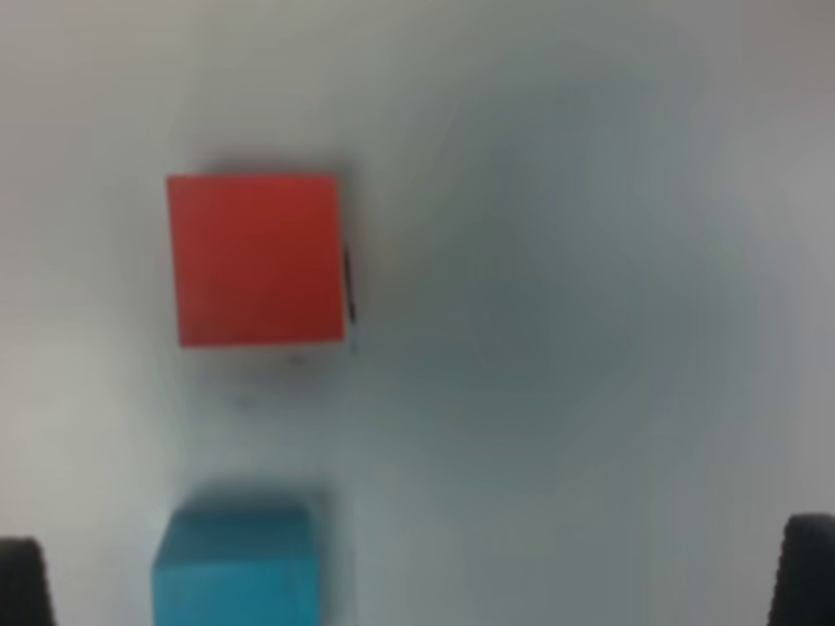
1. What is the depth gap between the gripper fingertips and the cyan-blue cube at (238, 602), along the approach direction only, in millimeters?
approx. 78 mm
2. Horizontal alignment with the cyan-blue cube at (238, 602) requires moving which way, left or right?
left
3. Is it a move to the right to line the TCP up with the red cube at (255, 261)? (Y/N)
N
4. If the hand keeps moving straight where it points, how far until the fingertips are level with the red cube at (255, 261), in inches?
approx. 4.1 in
